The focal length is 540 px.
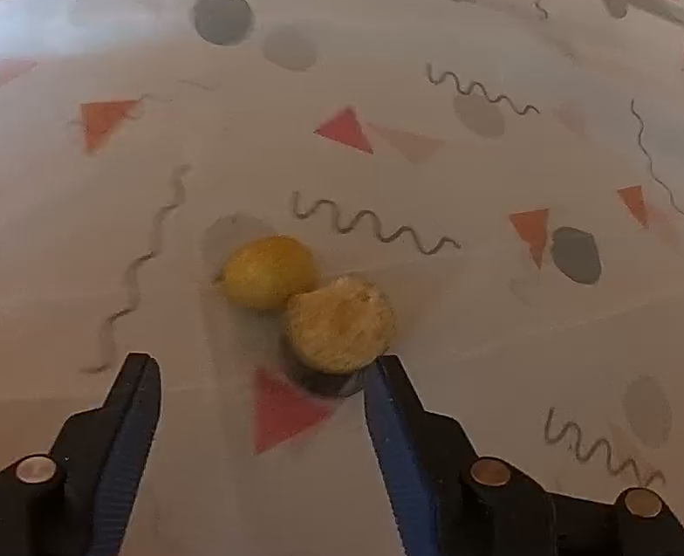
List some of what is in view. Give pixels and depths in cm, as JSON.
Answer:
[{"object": "patterned tablecloth", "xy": [439, 160], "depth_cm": 23.4}, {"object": "small yellow fruit", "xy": [269, 273], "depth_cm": 16.1}]

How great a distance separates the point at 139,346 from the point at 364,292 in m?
0.072

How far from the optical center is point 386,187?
0.218 meters

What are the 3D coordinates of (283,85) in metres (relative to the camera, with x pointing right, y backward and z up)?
(-0.025, -0.230, 0.087)

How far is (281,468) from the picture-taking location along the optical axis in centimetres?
15.3

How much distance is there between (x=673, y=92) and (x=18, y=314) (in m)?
0.430

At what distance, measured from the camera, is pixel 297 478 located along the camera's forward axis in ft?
0.500

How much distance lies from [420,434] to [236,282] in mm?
93

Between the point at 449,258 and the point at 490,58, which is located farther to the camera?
the point at 490,58

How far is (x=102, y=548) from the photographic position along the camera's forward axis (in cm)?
6.0

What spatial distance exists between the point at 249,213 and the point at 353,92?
0.088 meters

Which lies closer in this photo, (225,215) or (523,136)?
(225,215)

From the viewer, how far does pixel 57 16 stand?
200mm

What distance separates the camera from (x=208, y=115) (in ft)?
0.691

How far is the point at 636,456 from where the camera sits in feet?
0.616

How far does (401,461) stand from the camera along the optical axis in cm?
8.6

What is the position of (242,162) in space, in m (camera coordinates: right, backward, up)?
(-0.038, -0.204, 0.045)

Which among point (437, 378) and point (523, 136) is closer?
point (437, 378)
